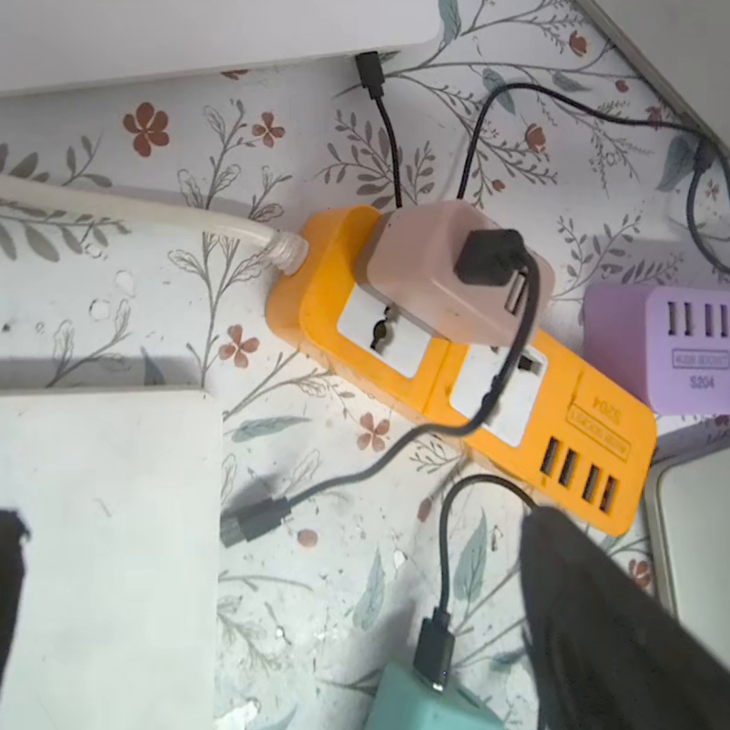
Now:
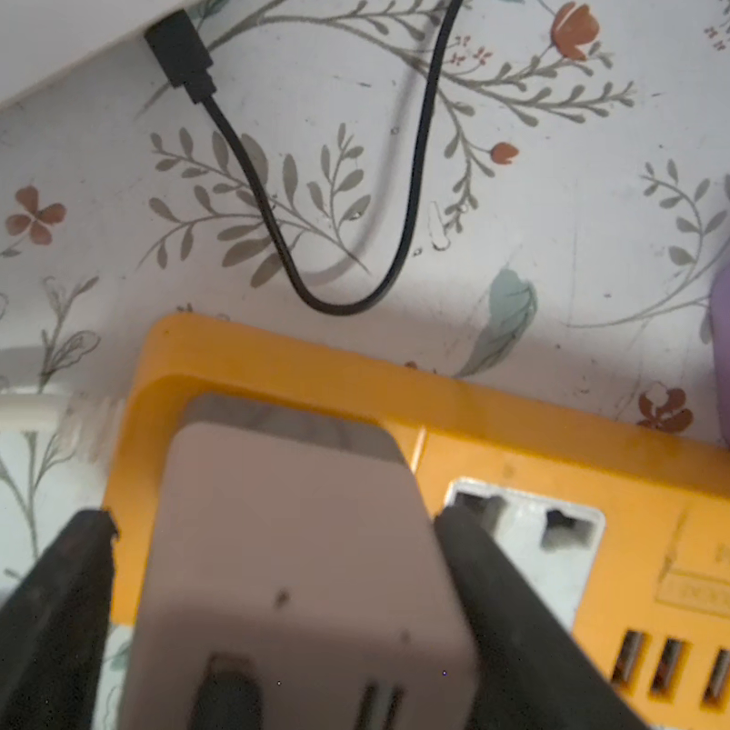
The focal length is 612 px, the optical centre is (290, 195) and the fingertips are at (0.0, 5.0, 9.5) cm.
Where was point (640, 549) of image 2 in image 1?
[561, 386]
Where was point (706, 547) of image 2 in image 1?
[590, 396]
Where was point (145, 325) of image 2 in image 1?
[308, 211]
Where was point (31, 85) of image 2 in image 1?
[304, 55]
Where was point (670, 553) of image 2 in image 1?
[574, 393]
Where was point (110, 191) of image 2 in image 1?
[309, 131]
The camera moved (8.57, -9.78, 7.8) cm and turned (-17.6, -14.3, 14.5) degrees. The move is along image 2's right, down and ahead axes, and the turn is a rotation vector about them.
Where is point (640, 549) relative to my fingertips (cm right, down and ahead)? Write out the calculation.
In image 1: (561, 386)
Lens distortion: small
Corrected for the turn = (561, 386) rotated by (17.6, 14.3, -14.5) degrees = (779, 104)
Disparity in y = 104 − 549 = -445 px
Pixels from centre = 104 − 195 = -91 px
Depth = (focal length × move down − pixels from centre × move ahead) ÷ disparity = (612 × (-9.78) − (-91) × 7.8) ÷ (-445) = (-5985.36 − (-709.8)) ÷ (-445) = -5275.56 ÷ (-445) = 11.9 cm
Right of the camera ≈ 6.9 cm
Down from the camera ≈ 6.5 cm
Offset = (right, down, depth) − fingertips = (6.9, 6.5, 11.9) − (0.0, 5.0, 9.5) = (6.9, 1.5, 2.4) cm
If I closed now, would that point be between the fingertips? no
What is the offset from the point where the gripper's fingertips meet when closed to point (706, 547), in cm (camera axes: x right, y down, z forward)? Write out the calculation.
In image 1: (590, 396)
Lens distortion: small
Corrected for the turn = (590, 396) rotated by (17.6, 14.3, -14.5) degrees = (819, 107)
Disparity in y = 107 − 547 = -440 px
Pixels from centre = 107 − 195 = -88 px
Depth = (focal length × move down − pixels from centre × move ahead) ÷ disparity = (612 × (-9.78) − (-88) × 7.8) ÷ (-440) = (-5985.36 − (-686.4)) ÷ (-440) = -5298.96 ÷ (-440) = 12.0 cm
Right of the camera ≈ 8.2 cm
Down from the camera ≈ 6.5 cm
Offset = (right, down, depth) − fingertips = (8.2, 6.5, 12.0) − (0.0, 5.0, 9.5) = (8.2, 1.5, 2.5) cm
If I closed now, would that point be between the fingertips? no
